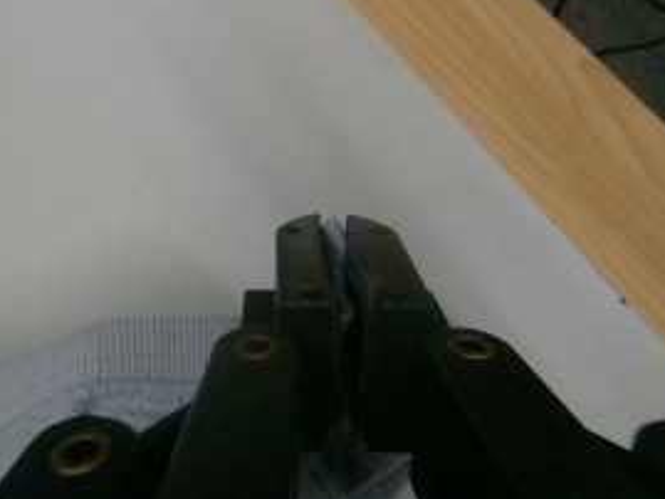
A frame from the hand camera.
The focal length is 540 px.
Q: What's the length of the vector from point column 369, row 413 to the bare light wooden strip near column 559, row 124? (Unit: inches)
A: 8.0 inches
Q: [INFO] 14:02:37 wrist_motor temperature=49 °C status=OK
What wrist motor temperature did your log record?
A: 49 °C
Q: Let me know the depth of point column 661, row 174. (Unit: inches)
A: 9.7 inches
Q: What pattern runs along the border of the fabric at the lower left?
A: Thin parallel ribbed lines
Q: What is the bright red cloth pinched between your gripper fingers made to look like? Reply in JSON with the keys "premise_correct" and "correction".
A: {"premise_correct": false, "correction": "The cloth between the gripper fingers is not bright red; it is a greyish blue."}
Q: Estimate depth: the bare light wooden strip near column 559, row 124. (Unit: inches)
A: 9.6 inches
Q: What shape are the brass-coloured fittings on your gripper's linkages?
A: Round, like rings
